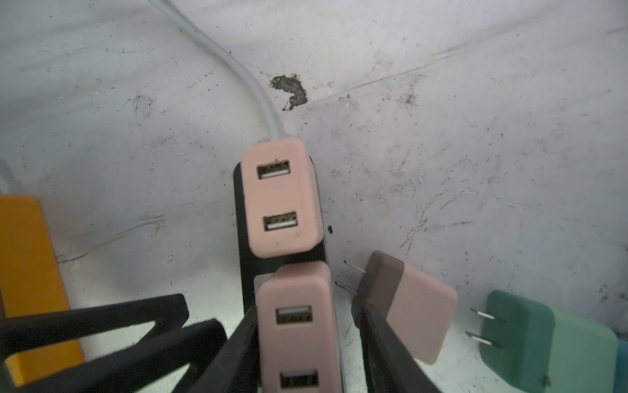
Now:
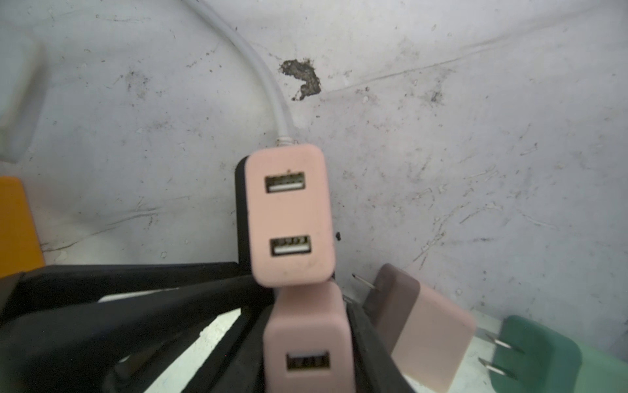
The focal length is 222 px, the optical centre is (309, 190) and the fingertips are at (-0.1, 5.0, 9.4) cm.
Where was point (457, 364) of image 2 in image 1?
[443, 335]
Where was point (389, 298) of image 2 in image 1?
[377, 278]
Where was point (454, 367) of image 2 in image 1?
[441, 338]
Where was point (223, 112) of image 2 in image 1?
[221, 125]
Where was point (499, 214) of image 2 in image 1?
[475, 198]
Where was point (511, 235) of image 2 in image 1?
[487, 217]
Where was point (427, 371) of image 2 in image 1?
[417, 344]
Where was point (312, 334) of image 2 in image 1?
[296, 291]
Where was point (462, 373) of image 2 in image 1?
[452, 349]
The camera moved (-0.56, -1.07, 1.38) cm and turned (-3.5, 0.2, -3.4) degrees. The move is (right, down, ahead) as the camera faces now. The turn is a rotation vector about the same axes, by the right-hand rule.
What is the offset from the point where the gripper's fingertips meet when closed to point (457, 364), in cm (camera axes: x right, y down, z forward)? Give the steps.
Same point in image 1: (443, 335)
Lens distortion: small
With the camera's turn undone = (443, 335) rotated by (3.5, -0.2, 3.4) degrees = (429, 323)
Disparity in y = 323 - 364 = -41 px
Pixels from centre = 323 - 190 = 133 px
Depth = (focal length × move down - pixels from centre × move ahead) / disparity = (222 × (-1.07) - 133 × 1.38) / (-41) = (-237.54 - 183.54) / (-41) = -421.08 / (-41) = 10.3 cm
Right of the camera ≈ 6.9 cm
Down from the camera ≈ 7.6 cm
Offset = (right, down, depth) - fingertips = (6.9, 7.6, 10.3) - (-0.1, 5.0, 9.4) = (7.0, 2.6, 0.9) cm
Between the fingers? no
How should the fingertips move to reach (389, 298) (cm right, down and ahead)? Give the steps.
Same point in image 1: (377, 278)
Lens distortion: small
With the camera's turn undone = (377, 278) rotated by (3.5, -0.2, 3.4) degrees = (370, 266)
Disparity in y = 266 - 298 = -32 px
Pixels from centre = 266 - 190 = 76 px
Depth = (focal length × move down - pixels from centre × move ahead) / disparity = (222 × (-1.07) - 76 × 1.38) / (-32) = (-237.54 - 104.88) / (-32) = -342.42 / (-32) = 10.7 cm
Right of the camera ≈ 3.9 cm
Down from the camera ≈ 4.9 cm
Offset = (right, down, depth) - fingertips = (3.9, 4.9, 10.7) - (-0.1, 5.0, 9.4) = (4.0, -0.1, 1.3) cm
Between the fingers? maybe
